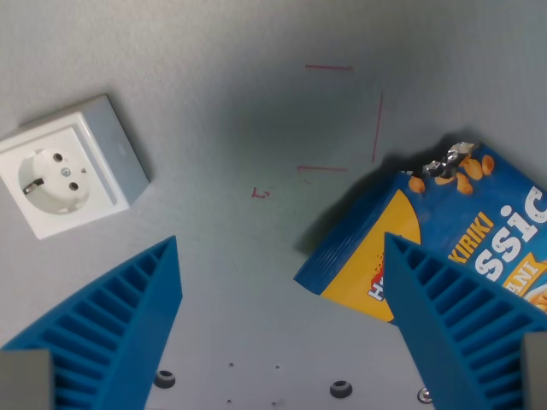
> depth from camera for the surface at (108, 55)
about 31.1 centimeters
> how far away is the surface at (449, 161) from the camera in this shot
about 31.5 centimeters
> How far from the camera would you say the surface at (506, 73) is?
about 31.6 centimeters
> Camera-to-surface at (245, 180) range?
about 34.5 centimeters
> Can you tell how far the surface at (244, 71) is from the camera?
about 31.5 centimeters
